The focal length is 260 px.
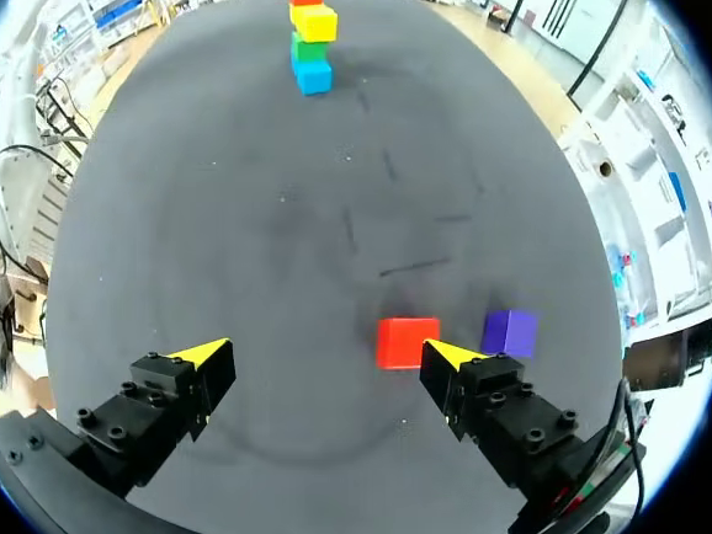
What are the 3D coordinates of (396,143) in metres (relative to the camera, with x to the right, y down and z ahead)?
(0.038, -0.112, 0.216)

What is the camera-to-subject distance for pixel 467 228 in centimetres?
19.9

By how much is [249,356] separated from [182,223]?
0.12 meters

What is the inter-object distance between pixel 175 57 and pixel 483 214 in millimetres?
511

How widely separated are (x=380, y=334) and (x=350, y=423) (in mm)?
65

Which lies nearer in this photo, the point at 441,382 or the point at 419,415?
the point at 441,382

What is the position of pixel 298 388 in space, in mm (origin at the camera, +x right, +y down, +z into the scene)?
(-36, 79, 153)

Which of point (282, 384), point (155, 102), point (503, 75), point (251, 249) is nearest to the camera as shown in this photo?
point (282, 384)

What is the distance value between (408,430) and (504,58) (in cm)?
98.0

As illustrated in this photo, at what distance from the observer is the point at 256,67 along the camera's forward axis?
238mm

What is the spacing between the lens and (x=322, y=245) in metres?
0.18

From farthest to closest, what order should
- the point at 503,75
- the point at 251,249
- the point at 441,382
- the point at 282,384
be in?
the point at 503,75, the point at 251,249, the point at 282,384, the point at 441,382

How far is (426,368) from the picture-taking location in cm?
10.1

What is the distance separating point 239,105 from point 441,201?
22.4cm

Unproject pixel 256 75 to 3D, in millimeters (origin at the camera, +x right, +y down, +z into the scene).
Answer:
(-115, -229, 232)

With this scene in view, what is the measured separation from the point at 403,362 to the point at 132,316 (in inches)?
7.92

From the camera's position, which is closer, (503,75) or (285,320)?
(285,320)

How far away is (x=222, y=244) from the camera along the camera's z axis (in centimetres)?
17.2

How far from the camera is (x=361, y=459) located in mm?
142

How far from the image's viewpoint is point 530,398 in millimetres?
57

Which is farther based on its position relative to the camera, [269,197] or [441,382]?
[269,197]

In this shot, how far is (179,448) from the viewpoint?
0.407ft

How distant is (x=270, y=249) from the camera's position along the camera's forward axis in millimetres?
176
